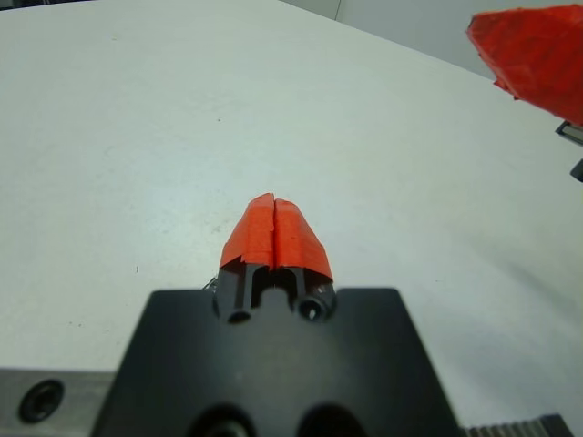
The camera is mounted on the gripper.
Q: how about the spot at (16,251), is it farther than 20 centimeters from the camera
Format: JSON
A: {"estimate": false}
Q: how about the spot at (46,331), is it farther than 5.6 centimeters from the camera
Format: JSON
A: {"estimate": true}
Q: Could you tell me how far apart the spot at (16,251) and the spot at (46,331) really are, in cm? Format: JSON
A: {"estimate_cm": 4.2}
